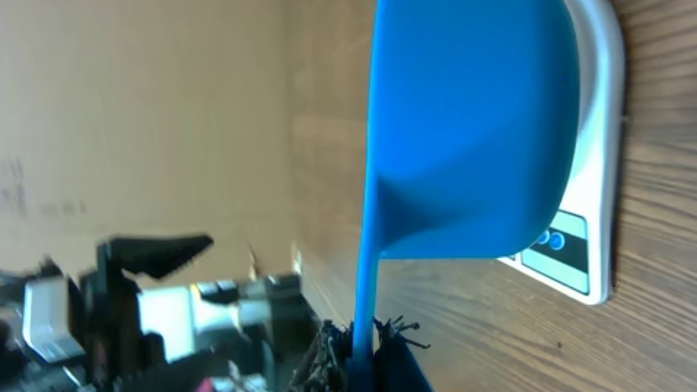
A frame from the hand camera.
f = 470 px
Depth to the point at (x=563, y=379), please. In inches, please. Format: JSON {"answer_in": 13.9}
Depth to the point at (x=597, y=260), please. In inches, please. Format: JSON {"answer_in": 11.4}
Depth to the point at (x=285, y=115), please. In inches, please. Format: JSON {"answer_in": 43.5}
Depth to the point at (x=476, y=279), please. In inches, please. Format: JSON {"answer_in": 17.7}
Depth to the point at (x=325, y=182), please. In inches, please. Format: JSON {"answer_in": 35.2}
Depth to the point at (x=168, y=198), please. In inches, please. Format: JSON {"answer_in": 40.9}
